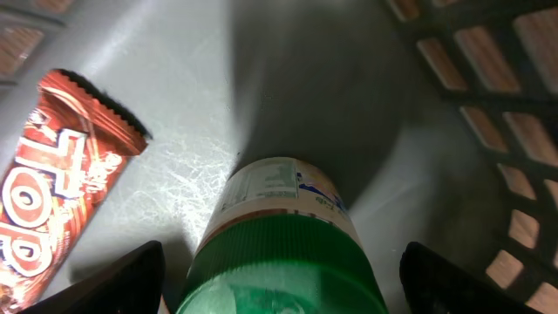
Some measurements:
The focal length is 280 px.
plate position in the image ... not in frame
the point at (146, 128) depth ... 14.3 centimeters
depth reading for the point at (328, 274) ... 7.1 centimeters
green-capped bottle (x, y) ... (279, 196)
